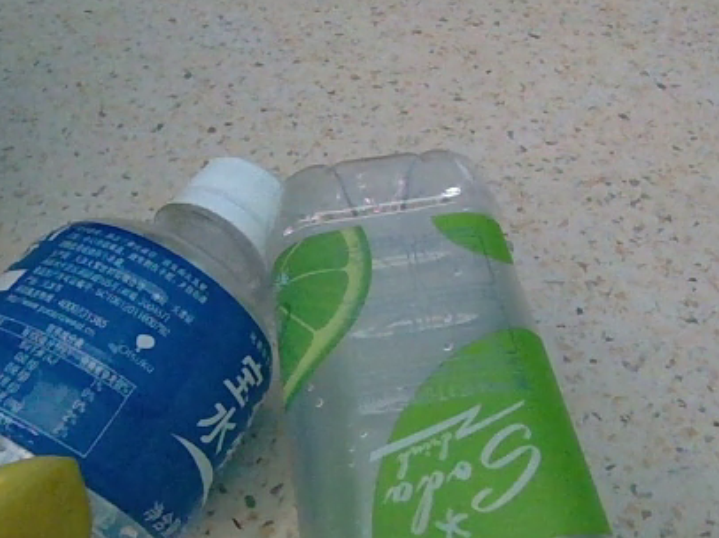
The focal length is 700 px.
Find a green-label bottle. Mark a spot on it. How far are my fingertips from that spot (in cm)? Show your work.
Where the fingertips would meet: pixel (427, 491), depth ≈ 9.3 cm
Green-label bottle: pixel (432, 439), depth ≈ 12.0 cm
Ahead = object depth - fingertip depth = 12.0 - 9.3 = 2.7 cm
Right of the fingertips ≈ 0.1 cm
Down from the fingertips ≈ 0.1 cm
Distance = sqrt(ahead^2 + right^2 + down^2) = sqrt(2.7^2 + 0.1^2 + 0.1^2) = 2.7 cm
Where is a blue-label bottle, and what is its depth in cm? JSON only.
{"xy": [96, 368], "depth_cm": 12.8}
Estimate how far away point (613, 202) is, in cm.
23.5
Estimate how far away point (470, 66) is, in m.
0.28
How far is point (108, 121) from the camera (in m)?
0.26
